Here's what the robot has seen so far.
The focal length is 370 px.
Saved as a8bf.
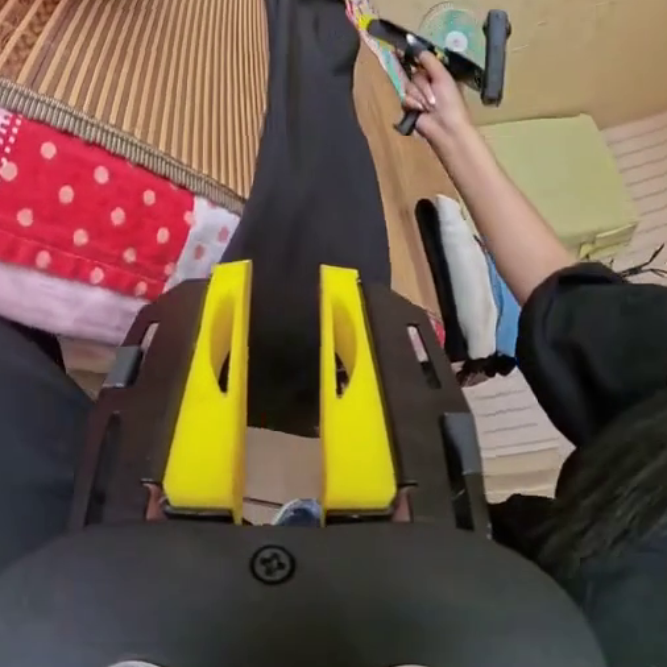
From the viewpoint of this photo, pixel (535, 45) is 144.1 centimetres away.
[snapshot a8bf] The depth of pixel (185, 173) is 21.1 centimetres.
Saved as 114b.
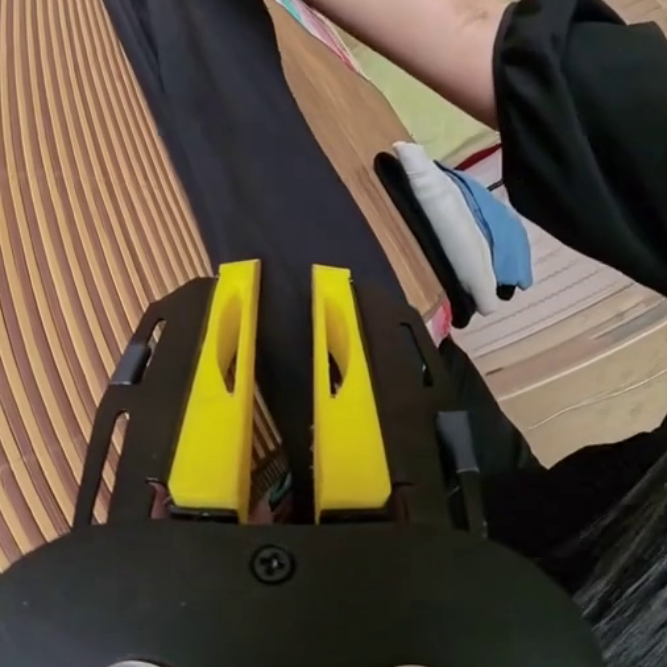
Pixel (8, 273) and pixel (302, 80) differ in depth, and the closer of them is pixel (8, 273).
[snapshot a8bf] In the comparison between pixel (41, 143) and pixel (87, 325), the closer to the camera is pixel (41, 143).
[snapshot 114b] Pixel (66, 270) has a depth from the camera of 12.7 centimetres.
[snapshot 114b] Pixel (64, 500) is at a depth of 10.1 centimetres.
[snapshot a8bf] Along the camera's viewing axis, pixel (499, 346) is 94.7 centimetres out.
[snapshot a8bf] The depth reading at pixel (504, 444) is 252.2 centimetres.
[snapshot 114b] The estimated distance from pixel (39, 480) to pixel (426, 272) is 55.7 centimetres.
